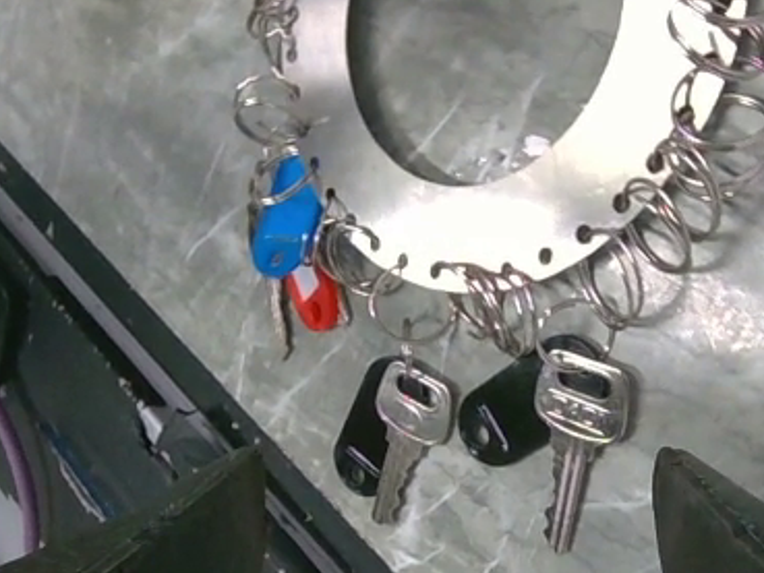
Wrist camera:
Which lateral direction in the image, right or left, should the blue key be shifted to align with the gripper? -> right
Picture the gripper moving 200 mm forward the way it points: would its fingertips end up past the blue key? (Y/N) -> Y
